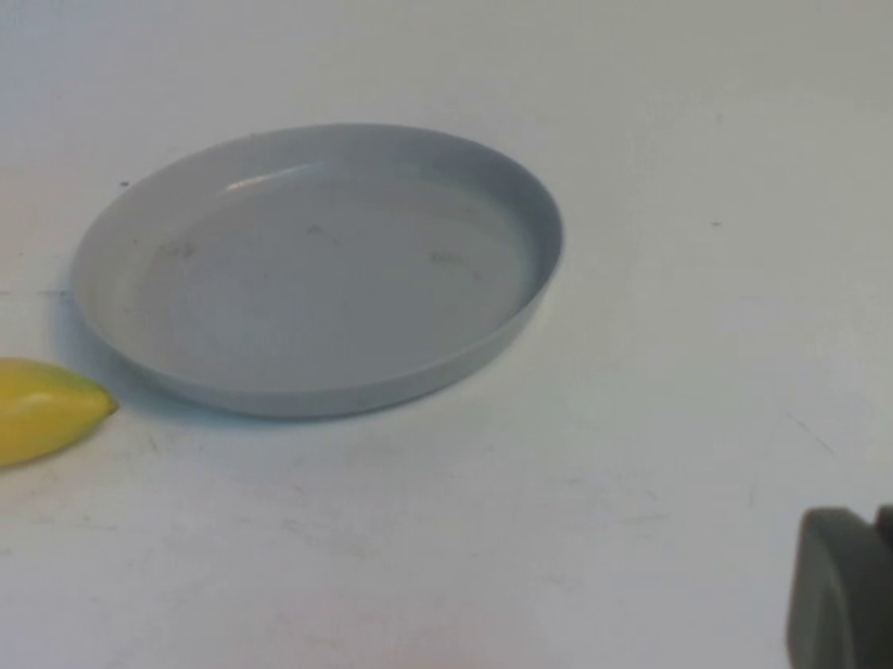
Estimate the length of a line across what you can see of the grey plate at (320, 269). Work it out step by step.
Actual size ≈ 18.0 cm
Edges: (70, 271), (553, 271)
Apparent size = 553 - 70 = 483 px
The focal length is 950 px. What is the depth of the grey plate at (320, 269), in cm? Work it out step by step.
Depth = focal length · actual size / apparent size = 950 · 18.0 / 483 = 35.4 cm
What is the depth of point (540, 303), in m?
0.35
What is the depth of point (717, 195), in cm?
42.4
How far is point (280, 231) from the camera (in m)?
0.40
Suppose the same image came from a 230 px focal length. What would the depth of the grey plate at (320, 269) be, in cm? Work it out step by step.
Depth = focal length · actual size / apparent size = 230 · 18.0 / 483 = 8.6 cm
